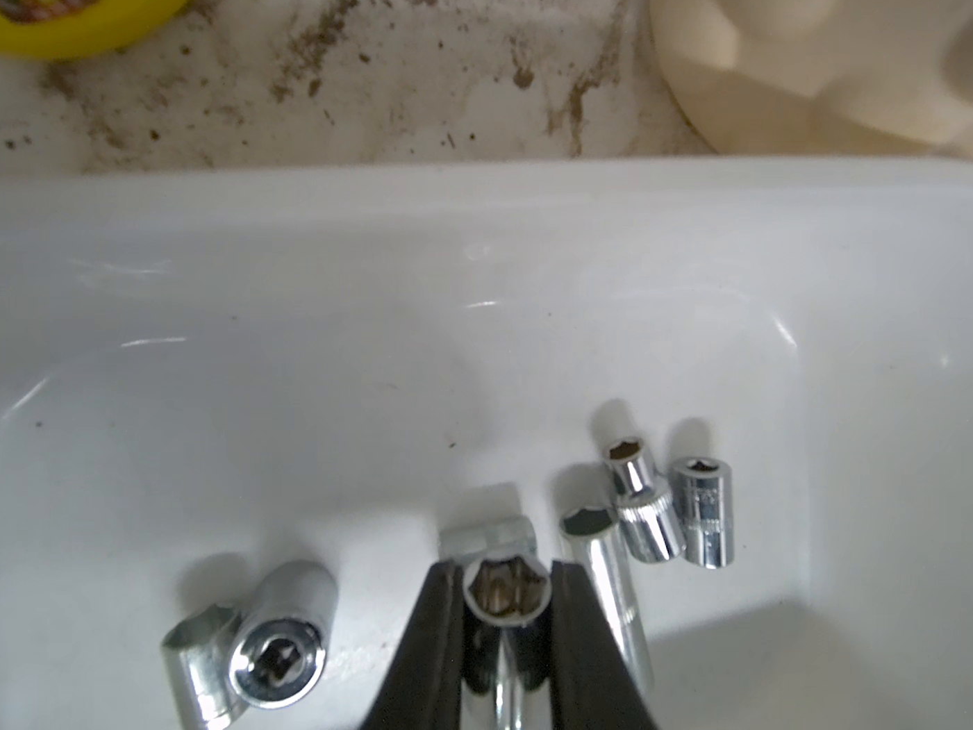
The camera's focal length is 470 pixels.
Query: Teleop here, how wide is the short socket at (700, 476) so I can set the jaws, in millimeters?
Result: 15 mm
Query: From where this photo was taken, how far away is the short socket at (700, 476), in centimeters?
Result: 13.1 cm
